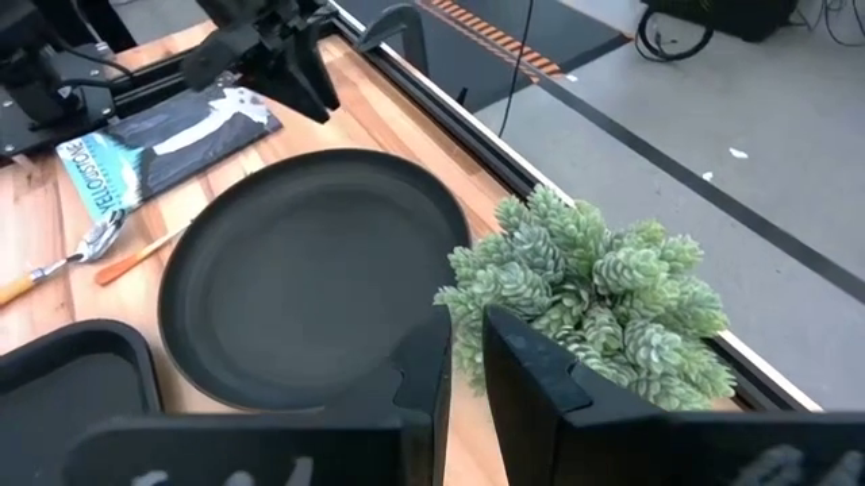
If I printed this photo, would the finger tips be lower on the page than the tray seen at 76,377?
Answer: No.
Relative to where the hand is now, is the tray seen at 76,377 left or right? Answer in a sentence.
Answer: Relative to the gripper, the tray seen at 76,377 is on the left.
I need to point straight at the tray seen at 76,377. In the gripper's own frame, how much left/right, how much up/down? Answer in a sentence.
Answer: The alignment correction needed for the tray seen at 76,377 in the tool frame is 290 mm left and 163 mm down.
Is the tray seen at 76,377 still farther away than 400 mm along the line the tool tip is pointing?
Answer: No.
